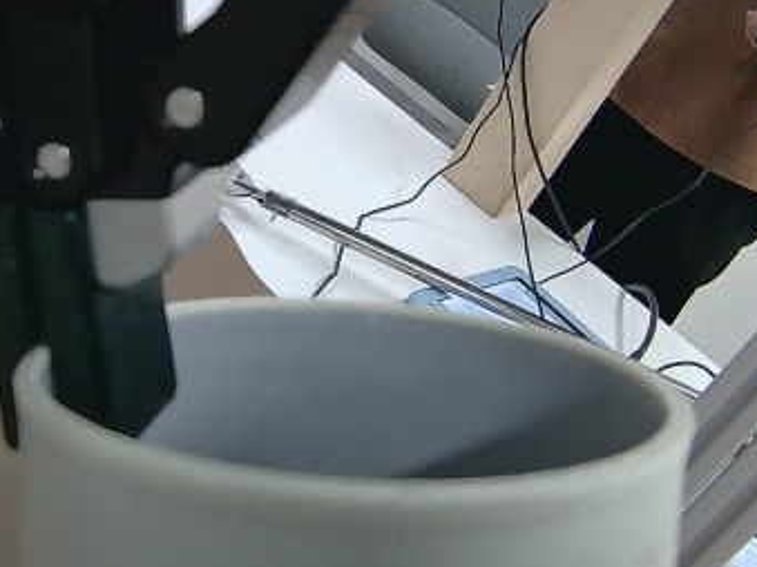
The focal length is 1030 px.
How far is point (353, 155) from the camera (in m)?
1.267
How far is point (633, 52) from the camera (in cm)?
121.8
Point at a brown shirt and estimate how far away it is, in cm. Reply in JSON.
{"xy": [697, 85], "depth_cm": 148.9}
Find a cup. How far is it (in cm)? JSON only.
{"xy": [394, 498], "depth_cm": 12.0}
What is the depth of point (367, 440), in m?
0.195
